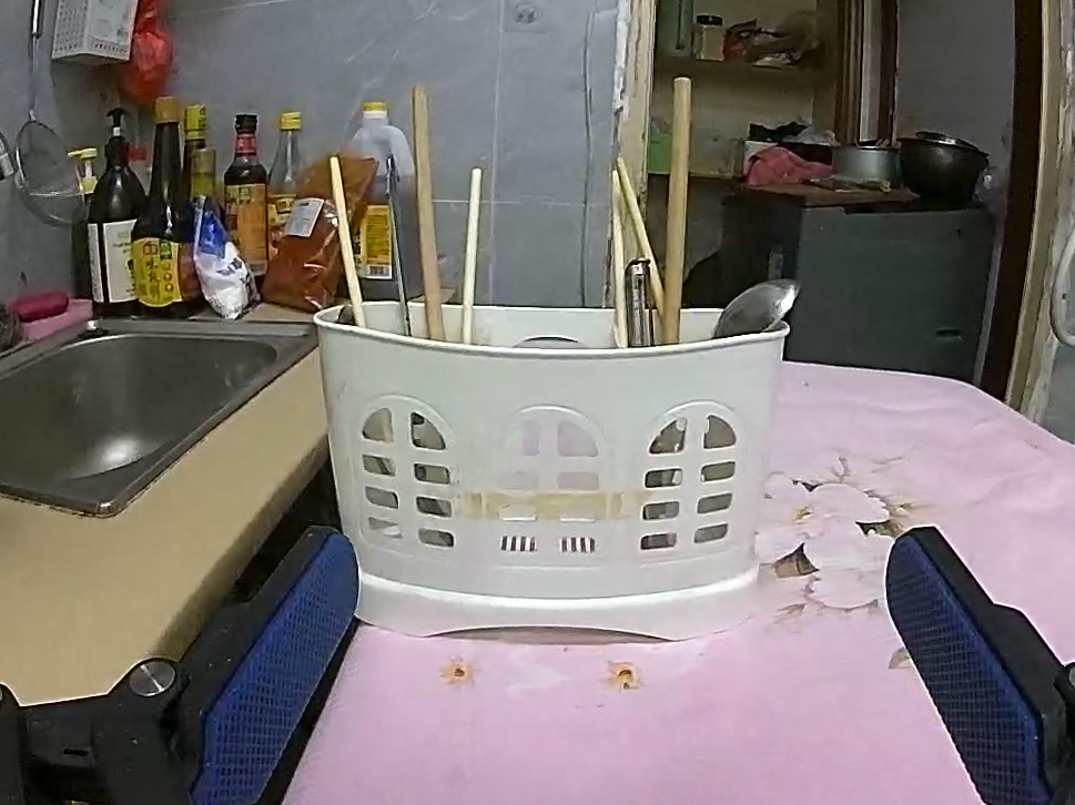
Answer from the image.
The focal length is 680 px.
**Question:** check: width of the white slotted utensil holder at <551, 474> < 12 centimeters?
**Answer:** nope

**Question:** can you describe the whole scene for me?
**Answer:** it's a kitchen with a white plastic holder full of utensils and sticks sitting on a pink surface, between two blue and black gripper fingers. on the left there's a counter with a metal sink and a bunch of bottles and bags against a grey wall. a doorway at the back opens onto a cluttered area with shelves and pots.

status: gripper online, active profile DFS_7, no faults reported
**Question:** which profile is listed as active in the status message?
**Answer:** DFS_7

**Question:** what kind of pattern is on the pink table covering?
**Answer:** a floral print

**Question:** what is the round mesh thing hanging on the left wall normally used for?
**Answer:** it's used for straining food or scooping it out of hot liquid.

